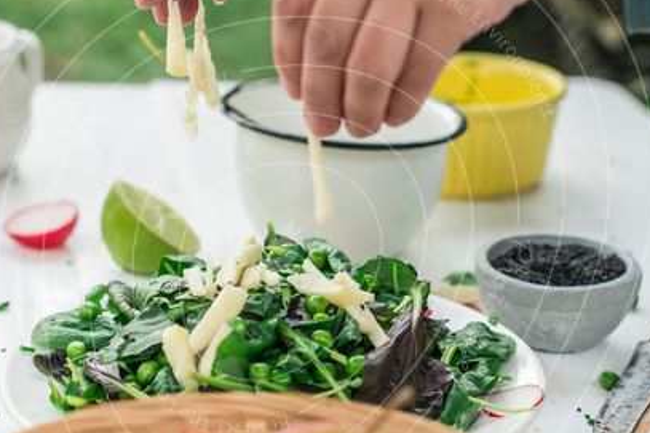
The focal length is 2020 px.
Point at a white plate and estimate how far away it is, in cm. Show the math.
Pixel: (489, 430)
Edge pixels: (0, 387), (542, 373)
Size in pixels = sqrt((542 - 0)^2 + (387 - 373)^2) = 542 px
Real size ≈ 22.8 cm
Distance from the camera = focal length * real size / size in pixels = 2020 * 22.8 / 542 = 85.0 cm
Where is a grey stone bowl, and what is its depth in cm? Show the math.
Pixel: (556, 302)
Edge pixels: (479, 286), (630, 309)
Size in pixels = sqrt((630 - 479)^2 + (309 - 286)^2) = 153 px
Real size ≈ 7.0 cm
Distance from the camera = focal length * real size / size in pixels = 2020 * 7.0 / 153 = 92.4 cm
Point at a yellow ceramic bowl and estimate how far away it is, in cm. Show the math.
Pixel: (499, 123)
Edge pixels: (484, 197), (510, 56)
Size in pixels = sqrt((510 - 484)^2 + (197 - 56)^2) = 143 px
Real size ≈ 8.1 cm
Distance from the camera = focal length * real size / size in pixels = 2020 * 8.1 / 143 = 114.4 cm
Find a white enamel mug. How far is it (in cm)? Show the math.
Pixel: (352, 166)
Edge pixels: (237, 150), (438, 192)
Size in pixels = sqrt((438 - 237)^2 + (192 - 150)^2) = 205 px
Real size ≈ 10.2 cm
Distance from the camera = focal length * real size / size in pixels = 2020 * 10.2 / 205 = 100.5 cm
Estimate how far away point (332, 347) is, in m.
0.854
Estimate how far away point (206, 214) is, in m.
1.098
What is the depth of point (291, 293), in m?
0.872
